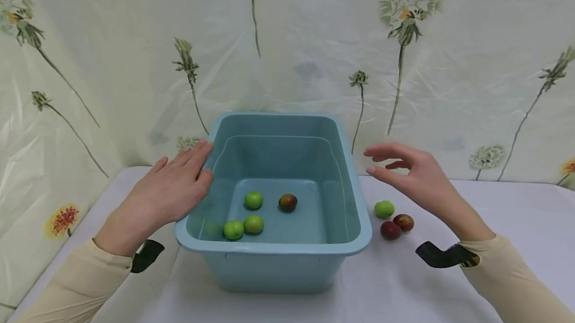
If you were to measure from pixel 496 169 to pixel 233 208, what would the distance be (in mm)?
574

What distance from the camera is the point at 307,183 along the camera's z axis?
24.66 inches

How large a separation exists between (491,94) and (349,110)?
0.24m

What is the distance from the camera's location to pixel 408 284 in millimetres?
457

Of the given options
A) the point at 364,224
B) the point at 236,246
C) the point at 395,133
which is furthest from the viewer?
the point at 395,133

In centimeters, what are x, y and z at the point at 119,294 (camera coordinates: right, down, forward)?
(-24.8, 21.8, 43.1)

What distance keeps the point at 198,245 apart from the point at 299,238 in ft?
0.77

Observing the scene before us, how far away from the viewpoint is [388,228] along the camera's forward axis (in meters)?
0.52

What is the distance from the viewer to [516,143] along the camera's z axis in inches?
23.97

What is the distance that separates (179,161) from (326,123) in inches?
10.86

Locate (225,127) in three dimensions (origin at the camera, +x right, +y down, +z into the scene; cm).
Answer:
(-10.9, -6.5, 51.8)

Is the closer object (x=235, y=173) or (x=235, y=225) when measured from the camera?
(x=235, y=225)

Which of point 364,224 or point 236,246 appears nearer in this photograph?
point 236,246

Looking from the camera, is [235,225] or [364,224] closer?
[364,224]

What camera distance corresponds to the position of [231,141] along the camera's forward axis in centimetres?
58.2

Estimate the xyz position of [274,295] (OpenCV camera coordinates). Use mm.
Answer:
(-20, 223, 439)

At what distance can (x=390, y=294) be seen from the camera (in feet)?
1.46

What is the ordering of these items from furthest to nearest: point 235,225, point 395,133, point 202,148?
1. point 395,133
2. point 235,225
3. point 202,148

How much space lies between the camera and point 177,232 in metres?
0.33

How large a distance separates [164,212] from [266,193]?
29.8cm

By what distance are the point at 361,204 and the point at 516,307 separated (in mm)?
205

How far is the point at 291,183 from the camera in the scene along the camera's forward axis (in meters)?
0.63

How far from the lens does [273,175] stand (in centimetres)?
62.8
